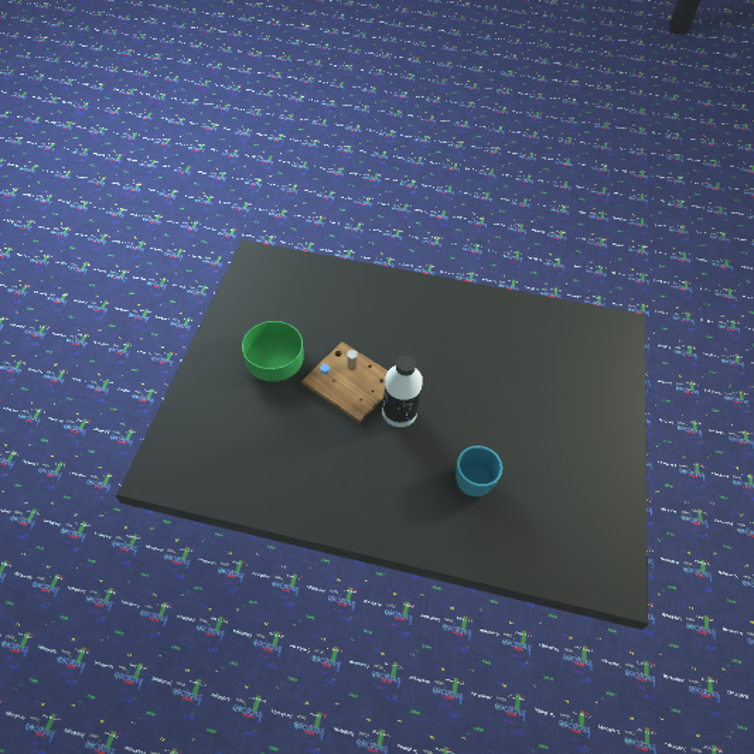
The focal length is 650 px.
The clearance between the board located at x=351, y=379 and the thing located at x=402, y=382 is 1.0 cm.
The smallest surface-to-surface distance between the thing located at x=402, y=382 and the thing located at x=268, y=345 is 16.8 cm.
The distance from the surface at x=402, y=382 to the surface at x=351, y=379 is 15.5 cm.
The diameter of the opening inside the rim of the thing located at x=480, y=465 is 6.3 cm.
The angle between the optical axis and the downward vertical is 35 degrees.
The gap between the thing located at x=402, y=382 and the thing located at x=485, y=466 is 10.7 cm.
